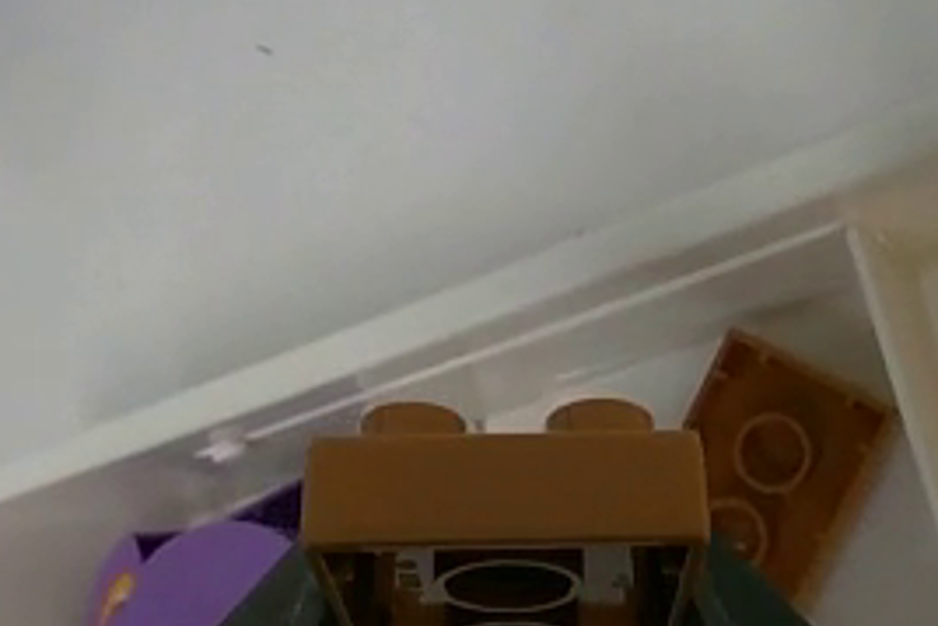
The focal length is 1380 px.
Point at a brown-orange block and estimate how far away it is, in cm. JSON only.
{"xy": [789, 438], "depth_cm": 22.9}
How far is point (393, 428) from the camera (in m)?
0.12
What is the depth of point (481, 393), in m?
0.25
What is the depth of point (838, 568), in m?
0.23
